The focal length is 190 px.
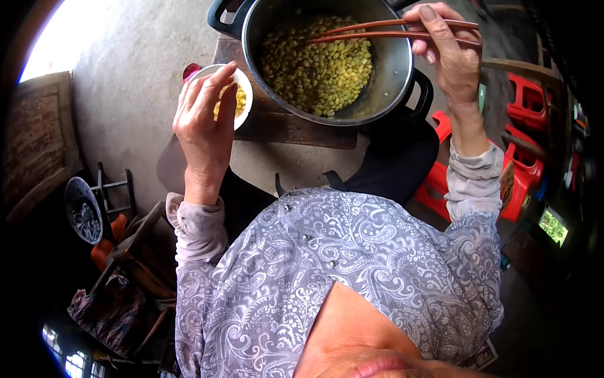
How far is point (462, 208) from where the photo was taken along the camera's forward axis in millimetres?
227

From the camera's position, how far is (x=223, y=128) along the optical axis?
200 millimetres

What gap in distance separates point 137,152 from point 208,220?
2.859 ft

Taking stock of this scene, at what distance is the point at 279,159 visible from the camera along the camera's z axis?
2.547 ft

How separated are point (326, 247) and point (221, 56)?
0.40 meters

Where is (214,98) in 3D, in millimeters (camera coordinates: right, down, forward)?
(-86, -89, 170)

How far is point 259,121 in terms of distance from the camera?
370 mm

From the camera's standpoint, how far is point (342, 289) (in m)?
0.18

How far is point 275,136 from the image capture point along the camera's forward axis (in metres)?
0.39

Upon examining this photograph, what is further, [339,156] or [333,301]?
[339,156]

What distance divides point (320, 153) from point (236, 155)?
1.103 ft

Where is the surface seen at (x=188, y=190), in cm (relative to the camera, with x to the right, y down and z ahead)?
(-15.3, 0.6, 23.8)

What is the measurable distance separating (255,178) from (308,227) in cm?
57.7

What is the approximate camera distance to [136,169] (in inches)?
29.24

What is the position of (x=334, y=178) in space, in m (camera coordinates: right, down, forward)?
(0.090, -0.017, 0.498)

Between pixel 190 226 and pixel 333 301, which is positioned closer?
pixel 333 301

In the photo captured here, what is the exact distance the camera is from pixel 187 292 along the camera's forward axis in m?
0.20

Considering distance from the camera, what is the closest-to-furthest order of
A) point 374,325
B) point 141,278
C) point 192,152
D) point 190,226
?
1. point 374,325
2. point 192,152
3. point 190,226
4. point 141,278

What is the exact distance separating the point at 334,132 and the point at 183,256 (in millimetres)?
379

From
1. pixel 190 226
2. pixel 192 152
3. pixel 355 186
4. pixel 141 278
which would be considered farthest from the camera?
pixel 141 278

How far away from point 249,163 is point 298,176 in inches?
8.34

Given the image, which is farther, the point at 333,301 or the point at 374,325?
the point at 333,301

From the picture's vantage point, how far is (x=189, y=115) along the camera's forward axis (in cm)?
16.3
